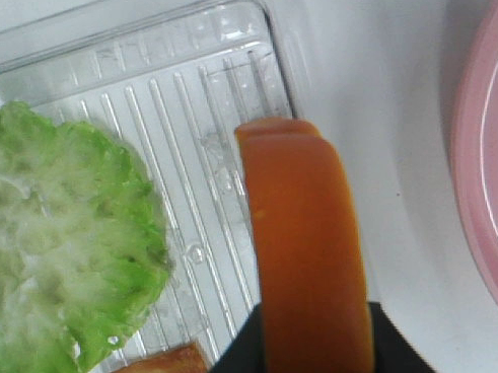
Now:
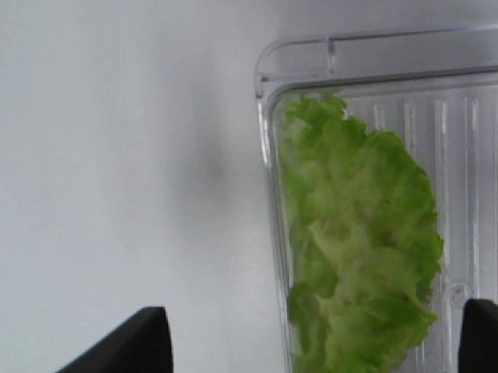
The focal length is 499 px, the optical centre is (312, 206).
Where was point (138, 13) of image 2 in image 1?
out of view
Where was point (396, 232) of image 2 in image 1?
[110, 204]
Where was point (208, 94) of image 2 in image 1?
out of view
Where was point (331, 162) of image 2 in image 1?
[25, 154]
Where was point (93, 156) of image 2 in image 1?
out of view
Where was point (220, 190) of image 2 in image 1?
out of view
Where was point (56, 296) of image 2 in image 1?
out of view
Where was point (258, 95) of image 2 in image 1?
out of view
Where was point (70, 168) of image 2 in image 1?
out of view
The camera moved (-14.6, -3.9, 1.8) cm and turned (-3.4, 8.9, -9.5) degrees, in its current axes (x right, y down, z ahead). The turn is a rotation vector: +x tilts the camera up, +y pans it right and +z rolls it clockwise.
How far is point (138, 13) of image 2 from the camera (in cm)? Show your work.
Same point in image 1: out of view, so can't triangulate
Depth ≈ 17.0 cm
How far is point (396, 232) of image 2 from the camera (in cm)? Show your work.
Same point in image 1: (110, 204)
Lens distortion: small
Without the rotation = (110, 204) rotated by (3.4, -8.9, 9.5) degrees = (18, 130)
Shift in x = 18 - 396 = -378 px
Pixels from centre = 18 - 312 = -294 px
Depth = (focal length × move right - pixels from centre × move ahead) / shift = (499 × (-14.6) - (-294) × 1.8) / (-378) = (-7285.4 - (-529.2)) / (-378) = -6756.2 / (-378) = 17.9 cm
